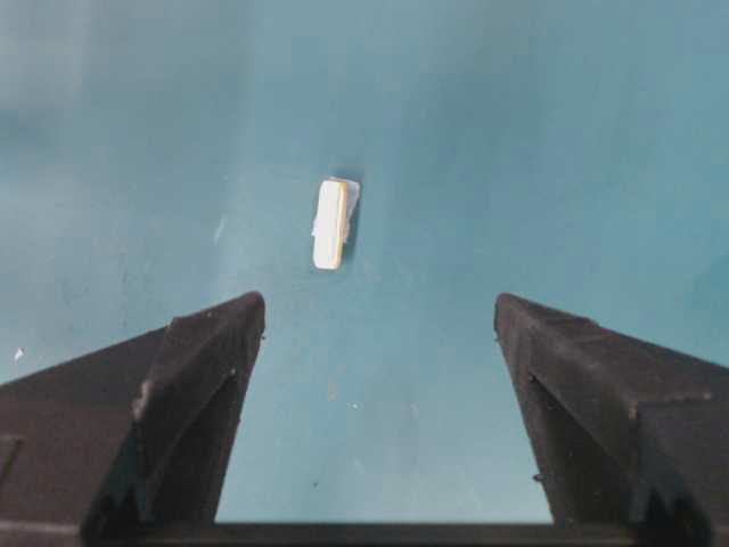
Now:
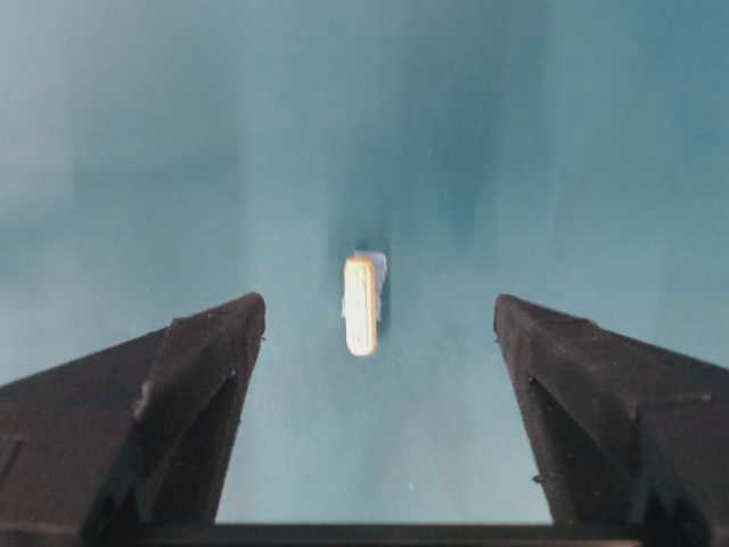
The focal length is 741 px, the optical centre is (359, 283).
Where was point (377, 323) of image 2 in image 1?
[343, 244]
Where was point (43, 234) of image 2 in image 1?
[48, 120]
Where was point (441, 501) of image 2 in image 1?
[380, 425]
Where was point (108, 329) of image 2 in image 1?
[93, 219]
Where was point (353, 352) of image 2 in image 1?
[318, 266]
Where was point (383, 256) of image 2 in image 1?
[356, 184]
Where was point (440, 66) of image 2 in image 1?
[428, 19]
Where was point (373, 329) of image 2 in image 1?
[339, 248]
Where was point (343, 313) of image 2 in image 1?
[313, 232]
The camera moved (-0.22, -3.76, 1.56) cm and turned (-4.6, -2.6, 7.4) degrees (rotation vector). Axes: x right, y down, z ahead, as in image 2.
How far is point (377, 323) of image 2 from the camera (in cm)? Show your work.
Same point in image 1: (343, 244)
Lens distortion: small
Corrected for the turn = (343, 244) rotated by (4.6, 2.6, -7.4) degrees = (368, 184)
Parallax in y = 184 - 323 = -139 px
Pixels from centre = 184 - 283 = -99 px
Depth = (focal length * move down - pixels from centre * move ahead) / parallax = (741 * (-3.76) - (-99) * 1.56) / (-139) = (-2786.16 - (-154.44)) / (-139) = -2631.72 / (-139) = 18.9 cm
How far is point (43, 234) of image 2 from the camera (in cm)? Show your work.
Same point in image 1: (48, 120)
Lens distortion: small
Corrected for the turn = (48, 120) rotated by (4.6, 2.6, -7.4) degrees = (59, 100)
Parallax in y = 100 - 234 = -134 px
Pixels from centre = 100 - 283 = -183 px
Depth = (focal length * move down - pixels from centre * move ahead) / parallax = (741 * (-3.76) - (-183) * 1.56) / (-134) = (-2786.16 - (-285.48)) / (-134) = -2500.68 / (-134) = 18.7 cm
